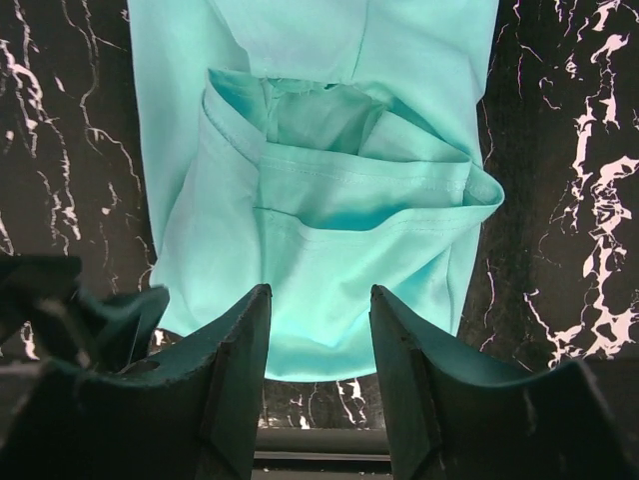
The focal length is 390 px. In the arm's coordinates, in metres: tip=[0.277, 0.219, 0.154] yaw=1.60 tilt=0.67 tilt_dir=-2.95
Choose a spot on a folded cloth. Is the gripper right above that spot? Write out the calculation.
Folded cloth: pixel (329, 200)
Where the gripper would land: (341, 242)
Error right in the image ≈ -0.008 m
Error up in the image ≈ 0.025 m
Image right, in the arm's axes = (cos(yaw), sin(yaw)) = (cos(1.60), sin(1.60)) = (-0.029, 1.000)
Image up, in the arm's axes = (-sin(yaw), cos(yaw)) = (-1.000, -0.029)
Move = error right · image right + error up · image up = -0.008 · (-0.029, 1.000) + 0.025 · (-1.000, -0.029) = (-0.025, -0.009) m
New position = tip + move = (0.277, 0.219) + (-0.025, -0.009) = (0.252, 0.210) m
Length of the move = √((-0.025)² + (-0.009)²) = 0.027 m
Lined up (within 0.02 m)? 0.027 ≥ 0.02, so no
